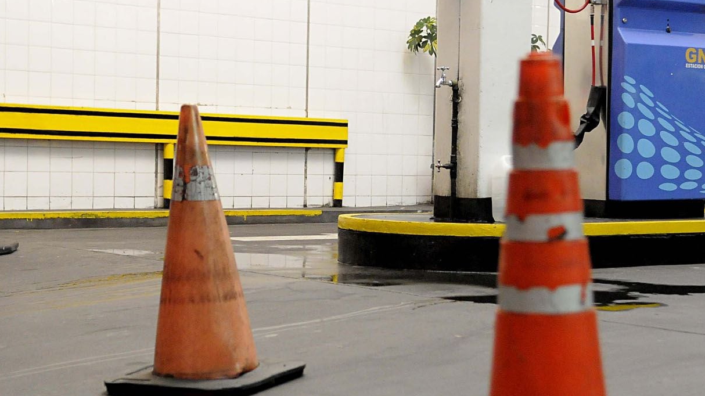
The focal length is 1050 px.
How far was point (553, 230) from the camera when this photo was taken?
1758 millimetres

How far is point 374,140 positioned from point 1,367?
8622mm

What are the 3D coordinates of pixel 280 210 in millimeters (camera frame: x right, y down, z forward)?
(-727, 126, 10773)

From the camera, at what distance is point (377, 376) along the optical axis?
3264mm

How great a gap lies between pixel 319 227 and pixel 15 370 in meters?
6.47

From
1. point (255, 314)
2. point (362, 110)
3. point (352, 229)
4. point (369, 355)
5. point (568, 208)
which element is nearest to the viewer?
point (568, 208)

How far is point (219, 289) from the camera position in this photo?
3.16 metres

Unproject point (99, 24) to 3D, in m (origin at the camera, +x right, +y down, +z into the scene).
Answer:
(-2.42, -1.66, 10.19)

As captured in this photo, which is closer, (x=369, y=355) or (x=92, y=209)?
(x=369, y=355)

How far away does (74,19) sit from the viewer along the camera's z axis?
33.0 ft

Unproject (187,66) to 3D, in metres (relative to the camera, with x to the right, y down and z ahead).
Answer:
(-1.66, -1.33, 10.69)

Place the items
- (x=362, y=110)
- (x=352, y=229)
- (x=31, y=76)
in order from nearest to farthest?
(x=352, y=229) < (x=31, y=76) < (x=362, y=110)

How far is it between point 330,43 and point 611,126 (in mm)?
5474

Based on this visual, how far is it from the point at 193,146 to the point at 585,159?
13.6ft

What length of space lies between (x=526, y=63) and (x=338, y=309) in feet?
9.28

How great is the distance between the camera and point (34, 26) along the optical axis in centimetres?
988

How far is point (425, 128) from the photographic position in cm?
1229

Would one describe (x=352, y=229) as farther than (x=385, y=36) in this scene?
No

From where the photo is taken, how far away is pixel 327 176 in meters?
11.7

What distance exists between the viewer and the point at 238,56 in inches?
433

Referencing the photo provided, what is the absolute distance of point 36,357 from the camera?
146 inches

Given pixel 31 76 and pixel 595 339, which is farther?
pixel 31 76

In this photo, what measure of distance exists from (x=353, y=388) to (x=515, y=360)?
1.42m
